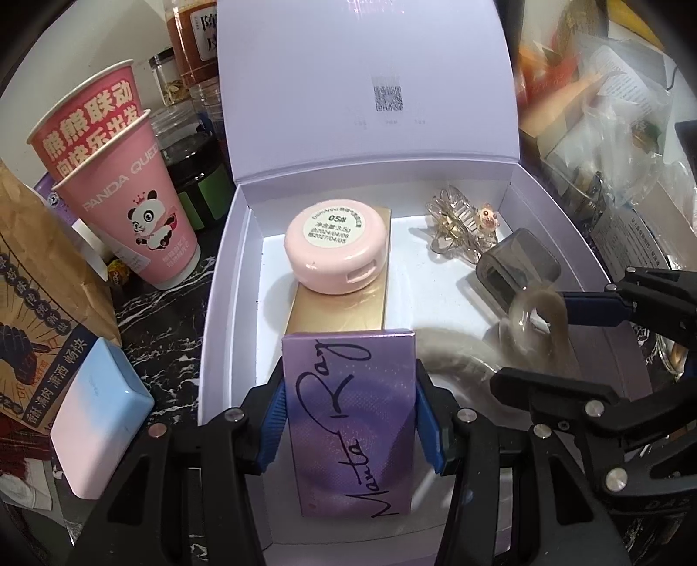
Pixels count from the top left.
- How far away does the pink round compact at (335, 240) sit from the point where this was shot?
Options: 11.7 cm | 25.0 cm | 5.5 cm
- 11.7 cm
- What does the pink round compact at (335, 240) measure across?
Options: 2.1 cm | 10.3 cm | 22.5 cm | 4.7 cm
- 4.7 cm
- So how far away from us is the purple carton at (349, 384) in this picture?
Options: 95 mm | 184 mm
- 95 mm
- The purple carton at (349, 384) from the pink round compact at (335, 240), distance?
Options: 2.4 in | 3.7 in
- 2.4 in
